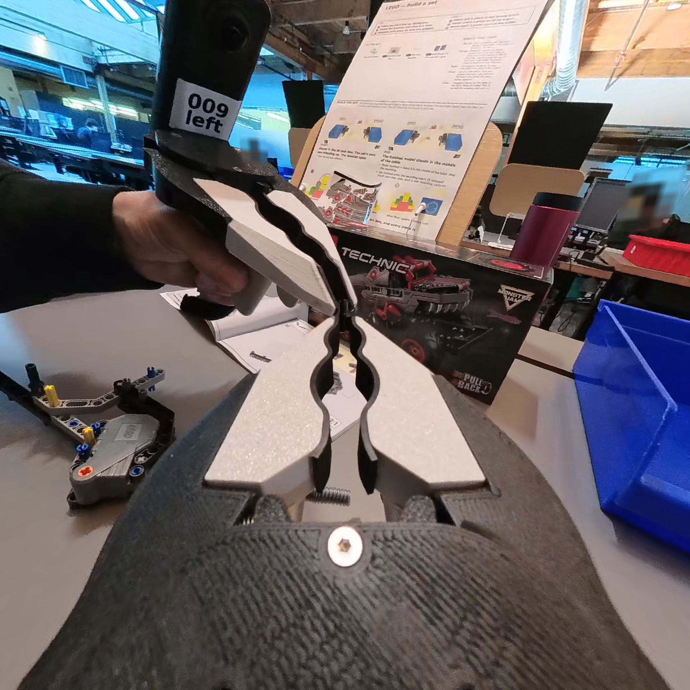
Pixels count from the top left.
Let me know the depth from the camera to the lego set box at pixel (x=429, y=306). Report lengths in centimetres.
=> About 31.7cm
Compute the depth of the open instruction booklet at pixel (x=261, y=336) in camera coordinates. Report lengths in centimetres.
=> About 37.4cm
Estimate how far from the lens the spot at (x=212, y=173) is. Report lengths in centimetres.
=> About 16.5cm
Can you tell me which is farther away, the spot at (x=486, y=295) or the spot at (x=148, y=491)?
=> The spot at (x=486, y=295)
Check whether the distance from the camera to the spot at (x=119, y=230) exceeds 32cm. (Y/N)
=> N
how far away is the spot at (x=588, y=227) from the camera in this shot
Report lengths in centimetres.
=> About 203.9cm
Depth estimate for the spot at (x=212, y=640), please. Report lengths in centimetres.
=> About 4.0cm
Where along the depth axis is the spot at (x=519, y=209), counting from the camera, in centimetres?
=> About 141.5cm
